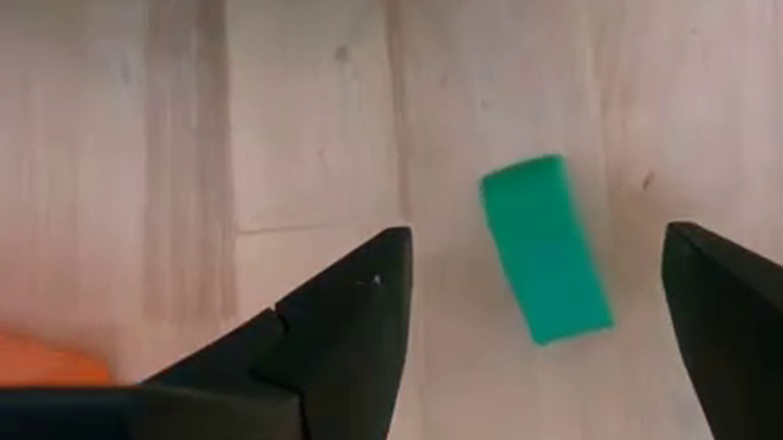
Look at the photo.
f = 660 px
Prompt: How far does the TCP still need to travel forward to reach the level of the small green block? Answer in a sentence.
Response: That'd be 0.019 m.

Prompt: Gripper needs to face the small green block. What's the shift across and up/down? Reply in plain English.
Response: 0.004 m to the right and 0.012 m down in the end effector's frame.

